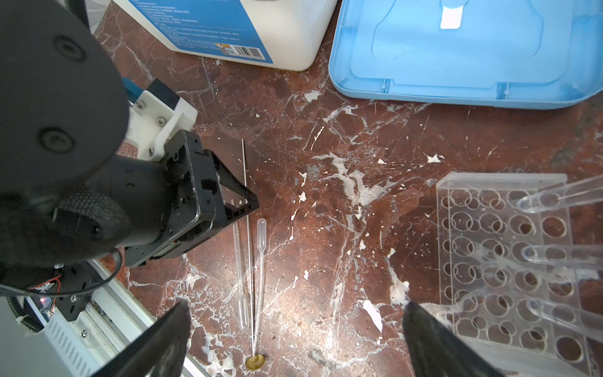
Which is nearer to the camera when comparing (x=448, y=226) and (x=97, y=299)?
(x=448, y=226)

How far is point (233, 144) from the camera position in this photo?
11.71 inches

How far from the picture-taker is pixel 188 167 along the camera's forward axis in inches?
5.67

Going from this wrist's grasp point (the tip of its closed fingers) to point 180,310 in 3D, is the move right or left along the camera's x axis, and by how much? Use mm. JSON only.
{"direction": "left", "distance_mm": 46}

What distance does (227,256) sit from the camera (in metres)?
0.266

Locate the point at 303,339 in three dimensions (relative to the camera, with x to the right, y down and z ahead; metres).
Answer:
(0.011, 0.146, 0.222)

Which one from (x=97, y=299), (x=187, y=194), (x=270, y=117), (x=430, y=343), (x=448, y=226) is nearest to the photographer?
(x=430, y=343)

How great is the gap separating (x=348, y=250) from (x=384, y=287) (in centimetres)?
4.6

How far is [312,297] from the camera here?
227mm

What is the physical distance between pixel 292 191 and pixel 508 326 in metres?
0.223

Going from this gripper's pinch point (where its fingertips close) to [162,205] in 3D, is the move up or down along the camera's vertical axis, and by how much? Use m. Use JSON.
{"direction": "up", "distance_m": 0.041}

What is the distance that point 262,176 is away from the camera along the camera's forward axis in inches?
10.80

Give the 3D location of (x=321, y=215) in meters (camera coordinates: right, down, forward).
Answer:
(0.032, 0.027, 0.242)

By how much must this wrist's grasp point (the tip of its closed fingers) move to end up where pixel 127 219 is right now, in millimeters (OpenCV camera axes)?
(-96, -34, 31)

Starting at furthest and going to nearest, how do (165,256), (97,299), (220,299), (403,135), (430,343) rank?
(97,299) → (220,299) → (403,135) → (165,256) → (430,343)

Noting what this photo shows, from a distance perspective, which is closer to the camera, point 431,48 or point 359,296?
point 359,296

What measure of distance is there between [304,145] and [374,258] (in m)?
0.144

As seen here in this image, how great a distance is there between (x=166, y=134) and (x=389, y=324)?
0.261m

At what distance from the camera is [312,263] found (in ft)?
0.769

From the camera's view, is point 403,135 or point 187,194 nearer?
point 187,194

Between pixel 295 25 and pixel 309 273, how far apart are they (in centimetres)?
24.5

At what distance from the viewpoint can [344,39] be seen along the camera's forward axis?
0.270m

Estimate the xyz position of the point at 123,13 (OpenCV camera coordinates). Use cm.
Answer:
(-35.7, -34.8, 44.6)

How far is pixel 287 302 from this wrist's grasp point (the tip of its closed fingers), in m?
0.154

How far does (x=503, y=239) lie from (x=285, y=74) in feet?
0.963

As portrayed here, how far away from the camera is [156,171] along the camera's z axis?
14.9 centimetres

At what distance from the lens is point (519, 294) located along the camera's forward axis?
6.95 inches
